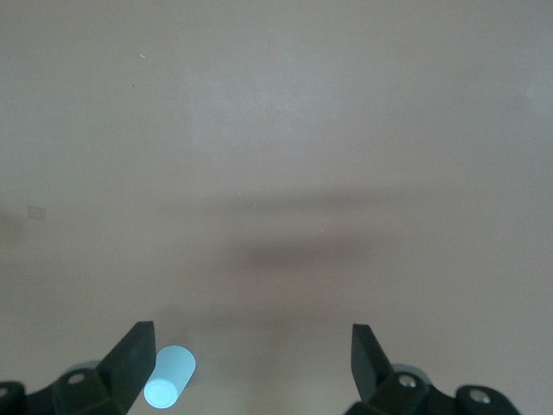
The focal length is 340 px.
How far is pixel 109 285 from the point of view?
1.963 ft

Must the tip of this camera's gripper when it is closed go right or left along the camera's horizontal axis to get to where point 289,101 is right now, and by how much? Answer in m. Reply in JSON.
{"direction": "right", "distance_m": 0.029}

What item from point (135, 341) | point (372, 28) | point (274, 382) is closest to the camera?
point (135, 341)

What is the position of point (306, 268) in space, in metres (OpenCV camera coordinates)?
(0.049, 0.105, 0.590)

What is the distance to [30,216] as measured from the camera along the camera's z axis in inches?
22.58

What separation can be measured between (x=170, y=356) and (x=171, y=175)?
32.2 cm

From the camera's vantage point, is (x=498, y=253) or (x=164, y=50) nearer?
(x=164, y=50)

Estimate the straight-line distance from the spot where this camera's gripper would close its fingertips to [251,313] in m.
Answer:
0.46

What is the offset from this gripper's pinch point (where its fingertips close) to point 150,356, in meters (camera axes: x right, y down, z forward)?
(-0.049, 0.009, -0.009)

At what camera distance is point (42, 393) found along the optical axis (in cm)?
10.5

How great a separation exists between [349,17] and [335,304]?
477 millimetres

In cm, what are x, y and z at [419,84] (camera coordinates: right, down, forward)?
(22.4, -19.8, 52.9)

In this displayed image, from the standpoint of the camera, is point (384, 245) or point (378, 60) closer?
point (378, 60)

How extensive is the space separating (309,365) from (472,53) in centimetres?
60.2

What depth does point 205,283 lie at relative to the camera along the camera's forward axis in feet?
1.96

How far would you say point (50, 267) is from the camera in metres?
0.59

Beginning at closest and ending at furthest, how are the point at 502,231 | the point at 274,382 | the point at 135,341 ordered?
the point at 135,341, the point at 502,231, the point at 274,382

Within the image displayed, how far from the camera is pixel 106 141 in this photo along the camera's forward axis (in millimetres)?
548

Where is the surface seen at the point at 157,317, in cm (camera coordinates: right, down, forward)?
(-22.2, 20.0, 61.0)

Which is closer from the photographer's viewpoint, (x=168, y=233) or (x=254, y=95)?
(x=254, y=95)

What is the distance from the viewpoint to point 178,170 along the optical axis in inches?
21.94

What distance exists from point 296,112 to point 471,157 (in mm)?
299

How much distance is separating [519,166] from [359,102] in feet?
0.96

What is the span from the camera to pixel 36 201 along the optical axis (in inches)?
22.38

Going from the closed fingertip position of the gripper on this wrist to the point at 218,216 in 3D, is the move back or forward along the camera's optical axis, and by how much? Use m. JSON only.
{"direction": "forward", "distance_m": 0.408}

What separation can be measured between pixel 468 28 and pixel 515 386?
0.65 m

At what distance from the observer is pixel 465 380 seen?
634 millimetres
